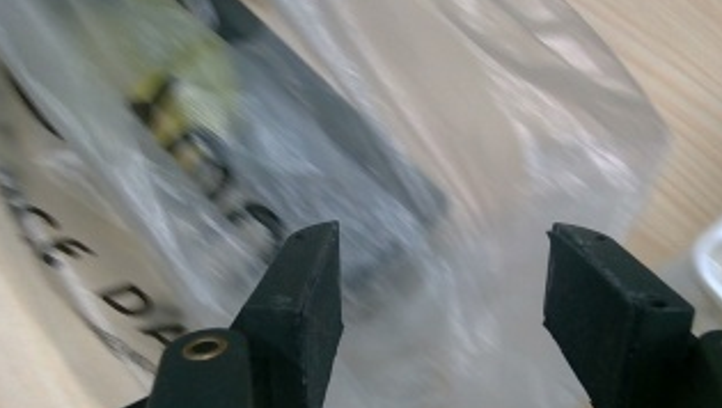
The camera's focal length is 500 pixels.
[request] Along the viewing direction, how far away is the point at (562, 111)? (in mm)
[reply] 244 mm.
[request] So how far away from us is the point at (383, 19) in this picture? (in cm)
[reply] 26.0 cm.
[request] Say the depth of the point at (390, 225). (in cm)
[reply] 19.6 cm.
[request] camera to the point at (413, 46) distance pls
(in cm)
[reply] 25.5 cm.
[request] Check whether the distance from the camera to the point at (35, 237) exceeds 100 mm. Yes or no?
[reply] Yes.
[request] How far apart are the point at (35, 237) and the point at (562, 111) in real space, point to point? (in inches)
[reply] 9.4 in.
